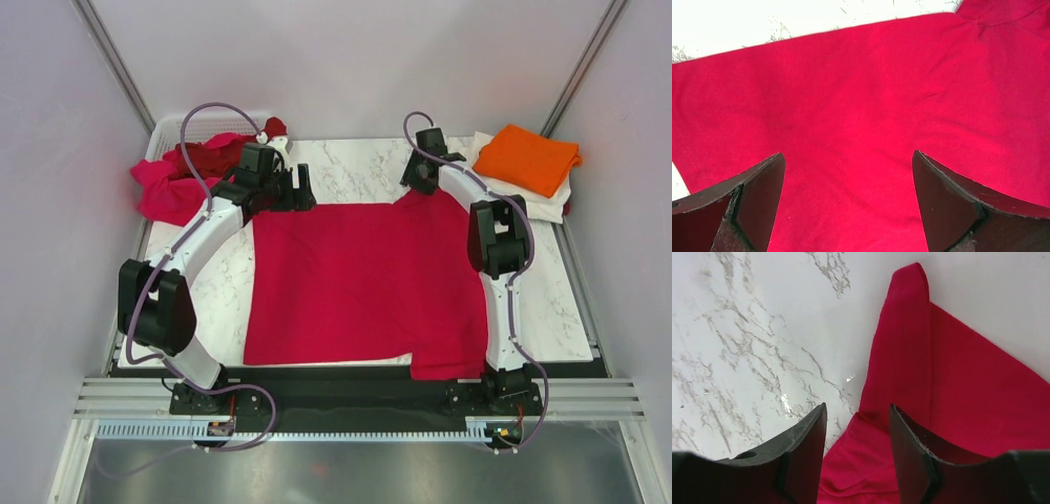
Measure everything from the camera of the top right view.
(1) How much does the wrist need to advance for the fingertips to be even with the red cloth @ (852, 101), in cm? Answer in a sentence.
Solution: Depth-wise, along the approach, the red cloth @ (852, 101) lies in front of the fingers by 14 centimeters.
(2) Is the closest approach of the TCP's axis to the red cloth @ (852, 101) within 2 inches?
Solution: No
